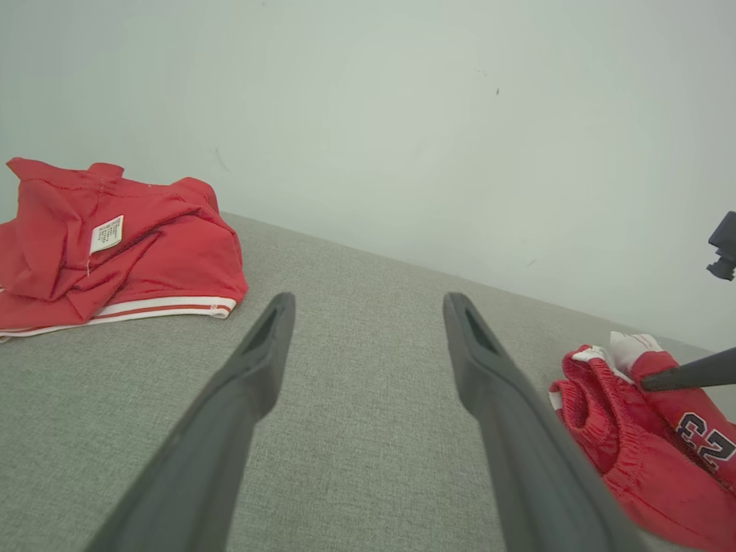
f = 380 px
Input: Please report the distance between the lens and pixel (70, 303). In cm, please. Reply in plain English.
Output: Looking through the camera, pixel (70, 303) is about 26.5 centimetres away.
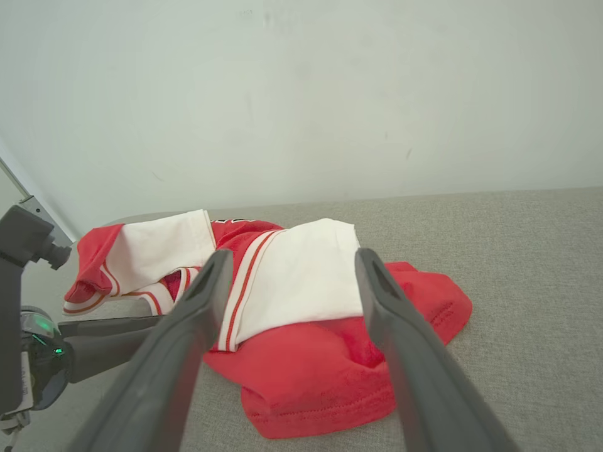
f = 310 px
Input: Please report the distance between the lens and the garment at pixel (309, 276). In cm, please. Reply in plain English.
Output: Looking through the camera, the garment at pixel (309, 276) is about 22.6 centimetres away.
